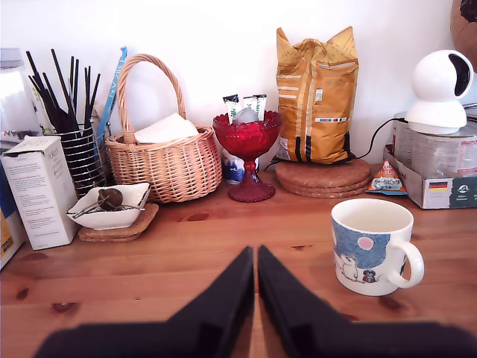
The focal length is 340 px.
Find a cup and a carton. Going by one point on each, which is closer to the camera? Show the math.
Cup: at (370, 247), depth ~ 34.4 cm
Carton: at (44, 190), depth ~ 46.9 cm
Depths: 34.4 < 46.9
Answer: cup
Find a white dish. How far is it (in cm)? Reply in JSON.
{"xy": [109, 206], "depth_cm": 51.6}
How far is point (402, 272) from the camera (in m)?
0.36
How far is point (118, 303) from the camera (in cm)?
38.8
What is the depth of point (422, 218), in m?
0.51
